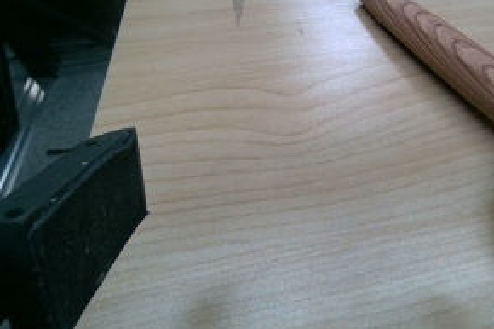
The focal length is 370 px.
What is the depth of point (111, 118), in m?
0.171
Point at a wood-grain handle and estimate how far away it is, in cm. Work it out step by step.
Pixel: (482, 79)
Opposite edges: (435, 70), (464, 34)
Size in pixels = sqrt((464 - 435)**2 + (70 - 34)**2) = 46 px
Real size ~ 2.0 cm
Depth = focal length * real size / size in pixels = 370 * 2.0 / 46 = 16.1 cm
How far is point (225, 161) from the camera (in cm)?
15.1
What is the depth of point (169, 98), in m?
0.178
